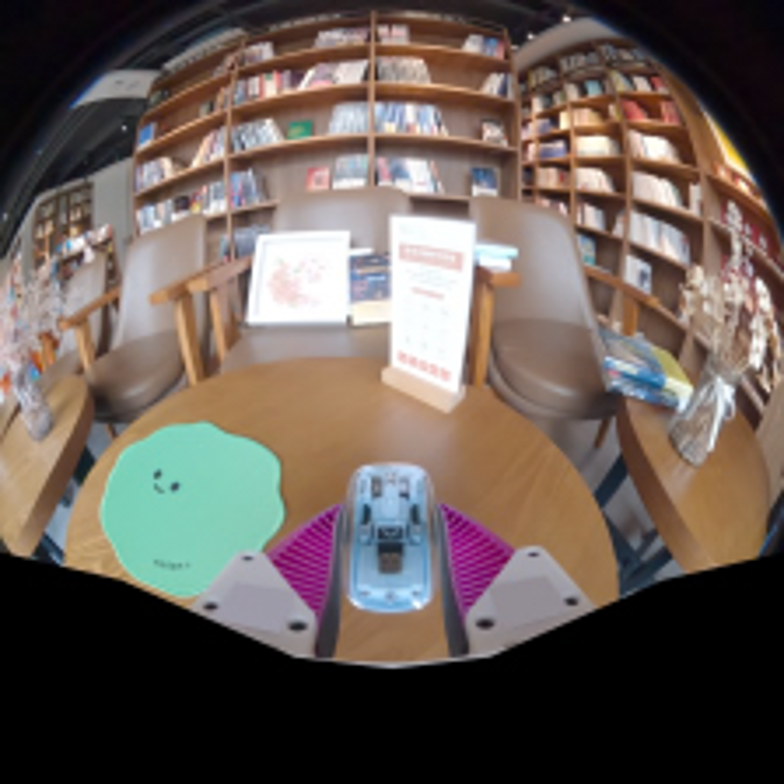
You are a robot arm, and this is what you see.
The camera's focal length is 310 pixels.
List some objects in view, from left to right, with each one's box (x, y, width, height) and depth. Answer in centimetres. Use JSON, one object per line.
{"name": "green mouse pad", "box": [102, 424, 182, 174], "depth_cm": 23.9}
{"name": "brown leather chair", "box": [220, 189, 190, 185], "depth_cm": 85.8}
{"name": "white framed picture", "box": [248, 231, 102, 95], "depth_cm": 83.4}
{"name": "book", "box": [304, 168, 25, 24], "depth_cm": 159.0}
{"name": "book", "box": [350, 248, 42, 78], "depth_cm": 83.7}
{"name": "white sign with wooden base", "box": [382, 217, 94, 196], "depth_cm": 30.6}
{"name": "brown leather chair", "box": [469, 196, 147, 224], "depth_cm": 79.4}
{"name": "book", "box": [472, 168, 25, 28], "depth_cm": 151.5}
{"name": "book", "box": [578, 231, 17, 35], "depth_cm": 214.8}

